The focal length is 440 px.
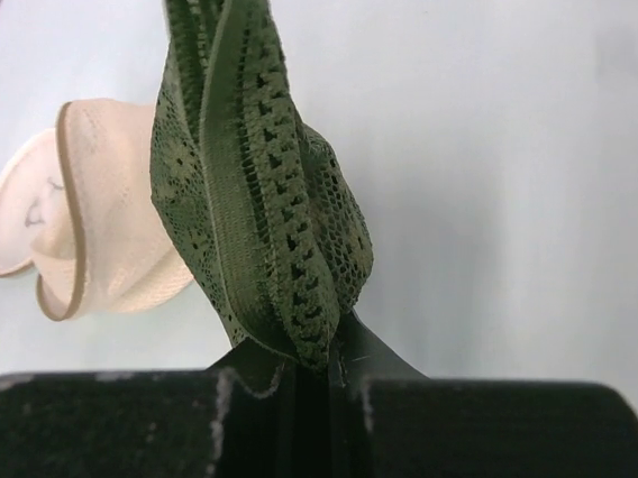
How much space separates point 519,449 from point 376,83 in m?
0.306

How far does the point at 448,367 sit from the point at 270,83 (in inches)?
7.67

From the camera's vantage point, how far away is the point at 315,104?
327mm

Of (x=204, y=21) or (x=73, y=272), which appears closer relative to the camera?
(x=204, y=21)

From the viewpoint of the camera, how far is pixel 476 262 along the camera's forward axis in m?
0.240

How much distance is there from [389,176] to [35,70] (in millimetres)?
521

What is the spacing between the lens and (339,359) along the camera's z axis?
0.085 meters

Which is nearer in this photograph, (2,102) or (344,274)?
(344,274)

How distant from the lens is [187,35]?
7.9cm

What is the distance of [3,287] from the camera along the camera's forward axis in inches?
17.05

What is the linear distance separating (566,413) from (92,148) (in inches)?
13.21

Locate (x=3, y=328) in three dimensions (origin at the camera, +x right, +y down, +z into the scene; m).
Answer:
(-0.302, 0.085, 0.411)

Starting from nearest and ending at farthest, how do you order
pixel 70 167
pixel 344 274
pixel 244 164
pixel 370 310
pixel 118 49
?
1. pixel 244 164
2. pixel 344 274
3. pixel 370 310
4. pixel 70 167
5. pixel 118 49

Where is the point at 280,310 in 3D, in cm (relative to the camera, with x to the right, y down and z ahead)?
(-0.7, 1.3, 8.1)

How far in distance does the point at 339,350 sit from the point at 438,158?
0.676ft

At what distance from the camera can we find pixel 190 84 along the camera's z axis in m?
0.080

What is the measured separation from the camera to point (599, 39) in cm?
25.0

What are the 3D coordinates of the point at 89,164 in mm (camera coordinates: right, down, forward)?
(-159, -52, 300)

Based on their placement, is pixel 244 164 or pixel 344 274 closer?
pixel 244 164

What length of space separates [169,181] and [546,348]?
194 mm

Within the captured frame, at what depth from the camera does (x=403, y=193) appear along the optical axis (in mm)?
273

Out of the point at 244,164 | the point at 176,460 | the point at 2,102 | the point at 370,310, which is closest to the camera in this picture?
the point at 176,460

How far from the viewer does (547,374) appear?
0.683 feet
